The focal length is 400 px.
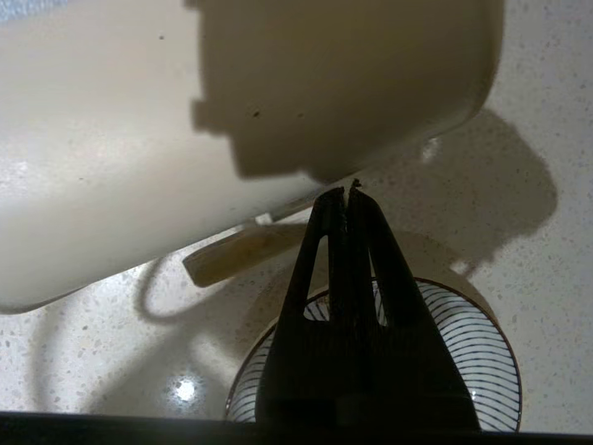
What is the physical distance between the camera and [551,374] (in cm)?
28.0

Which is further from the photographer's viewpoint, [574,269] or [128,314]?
[574,269]

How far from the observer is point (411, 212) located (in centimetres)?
25.3

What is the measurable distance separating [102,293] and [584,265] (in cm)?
31.4

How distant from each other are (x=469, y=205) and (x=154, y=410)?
0.23m

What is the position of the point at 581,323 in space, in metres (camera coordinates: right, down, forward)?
(0.205, 0.073, 0.280)

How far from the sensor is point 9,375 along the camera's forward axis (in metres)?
0.22

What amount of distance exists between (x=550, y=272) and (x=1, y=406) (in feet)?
1.16

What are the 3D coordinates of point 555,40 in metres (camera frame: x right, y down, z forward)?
(0.168, -0.118, 0.252)

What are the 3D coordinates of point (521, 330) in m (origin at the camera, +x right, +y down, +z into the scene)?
(0.157, 0.075, 0.273)

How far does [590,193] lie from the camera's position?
10.62 inches

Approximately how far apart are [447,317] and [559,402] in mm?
132

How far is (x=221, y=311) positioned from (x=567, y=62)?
27.1 cm

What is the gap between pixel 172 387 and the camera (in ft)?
0.76

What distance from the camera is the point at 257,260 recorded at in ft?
0.72

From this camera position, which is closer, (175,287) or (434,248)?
(175,287)

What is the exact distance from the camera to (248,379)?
21.6cm

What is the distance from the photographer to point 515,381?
0.24 meters

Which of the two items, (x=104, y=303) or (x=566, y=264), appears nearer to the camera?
(x=104, y=303)

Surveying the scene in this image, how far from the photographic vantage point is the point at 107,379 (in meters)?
0.23

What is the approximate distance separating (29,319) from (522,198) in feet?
1.00
